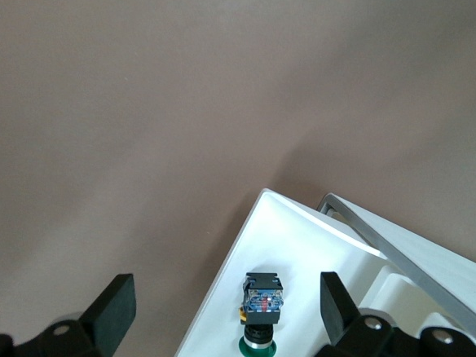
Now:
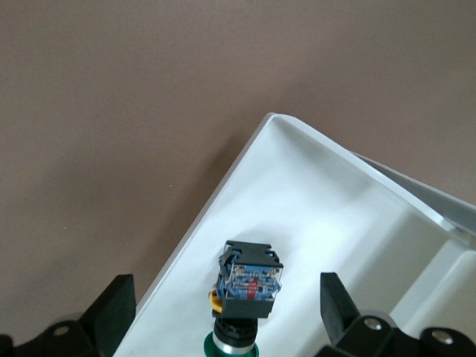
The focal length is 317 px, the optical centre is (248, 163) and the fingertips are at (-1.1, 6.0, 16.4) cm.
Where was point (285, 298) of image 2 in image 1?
[293, 310]
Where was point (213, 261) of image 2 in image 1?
[239, 287]
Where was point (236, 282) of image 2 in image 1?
[253, 300]
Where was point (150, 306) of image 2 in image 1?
[201, 321]
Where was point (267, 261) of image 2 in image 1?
[273, 285]
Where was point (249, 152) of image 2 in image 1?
[252, 216]
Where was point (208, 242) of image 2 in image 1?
[234, 275]
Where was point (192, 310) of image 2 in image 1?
[229, 322]
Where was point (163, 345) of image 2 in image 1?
[213, 345]
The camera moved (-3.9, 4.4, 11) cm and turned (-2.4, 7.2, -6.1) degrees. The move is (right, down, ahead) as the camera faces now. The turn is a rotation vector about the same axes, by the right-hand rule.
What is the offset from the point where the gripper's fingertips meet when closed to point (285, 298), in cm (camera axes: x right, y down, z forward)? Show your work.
Same point in image 1: (293, 310)
Lens distortion: small
Without the rotation = (293, 310) rotated by (2.4, -7.2, 6.1) degrees = (238, 295)
Disparity in x = 238 - 285 = -47 px
Pixels from centre = 238 - 248 = -10 px
Depth = (focal length * move right - pixels from centre * move ahead) / disparity = (317 * (-3.9) - (-10) * 11) / (-47) = (-1236.3 - (-110)) / (-47) = -1126.3 / (-47) = 24.0 cm
Right of the camera = (x - centre x) * depth / focal length = (285 - 248) * 24.0 / 317 = 2.8 cm
Down from the camera = (y - centre y) * depth / focal length = (298 - 163) * 24.0 / 317 = 10.2 cm
Offset = (right, down, depth) - fingertips = (2.8, 10.2, 24.0) - (-1.1, 6.0, 16.4) = (3.9, 4.2, 7.6) cm
Between the fingers? no
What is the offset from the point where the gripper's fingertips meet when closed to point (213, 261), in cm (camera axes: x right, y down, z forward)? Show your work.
Same point in image 1: (239, 287)
Lens distortion: small
Without the rotation = (239, 287) rotated by (2.4, -7.2, 6.1) degrees = (187, 270)
Disparity in x = 187 - 213 = -26 px
Pixels from centre = 187 - 248 = -61 px
Depth = (focal length * move right - pixels from centre * move ahead) / disparity = (317 * (-3.9) - (-61) * 11) / (-26) = (-1236.3 - (-671)) / (-26) = -565.3 / (-26) = 21.7 cm
Right of the camera = (x - centre x) * depth / focal length = (213 - 248) * 21.7 / 317 = -2.4 cm
Down from the camera = (y - centre y) * depth / focal length = (261 - 163) * 21.7 / 317 = 6.7 cm
Offset = (right, down, depth) - fingertips = (-2.4, 6.7, 21.7) - (-1.1, 6.0, 16.4) = (-1.3, 0.7, 5.3) cm
Between the fingers? no
